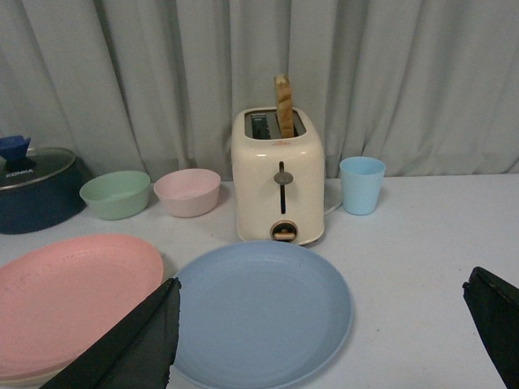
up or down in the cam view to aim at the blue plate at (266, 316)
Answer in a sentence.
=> To line up on the blue plate, the camera view shows the gripper should go down.
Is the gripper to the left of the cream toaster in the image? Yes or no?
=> No
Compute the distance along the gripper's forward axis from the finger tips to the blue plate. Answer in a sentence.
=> For the fingertips to be even with the blue plate, the arm must advance 21.9 centimeters.
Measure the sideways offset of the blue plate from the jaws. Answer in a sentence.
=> Compared with the fingertips, the blue plate sits off to the side by 2.7 centimeters left.
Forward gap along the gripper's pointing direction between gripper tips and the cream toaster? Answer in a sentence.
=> Measured along the approach axis, the fingertips are short of the cream toaster by 32.6 centimeters.
